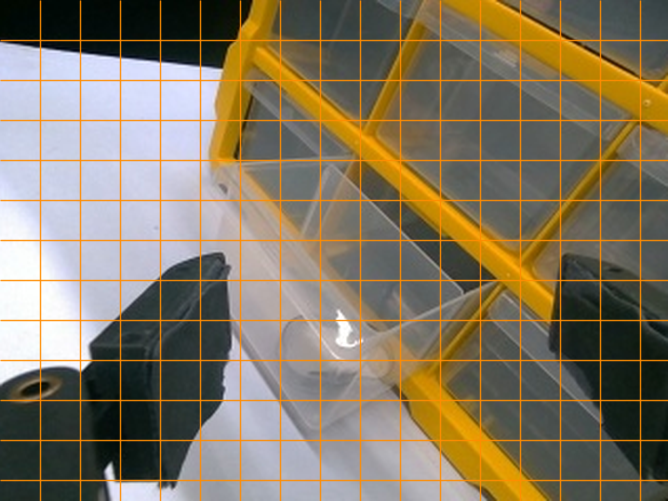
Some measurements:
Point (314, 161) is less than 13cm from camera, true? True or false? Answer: false
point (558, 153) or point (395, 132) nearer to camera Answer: point (558, 153)
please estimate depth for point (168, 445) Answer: 7.0cm
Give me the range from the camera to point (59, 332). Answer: 23.9cm
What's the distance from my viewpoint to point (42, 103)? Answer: 38.9cm
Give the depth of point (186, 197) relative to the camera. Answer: 36.4cm
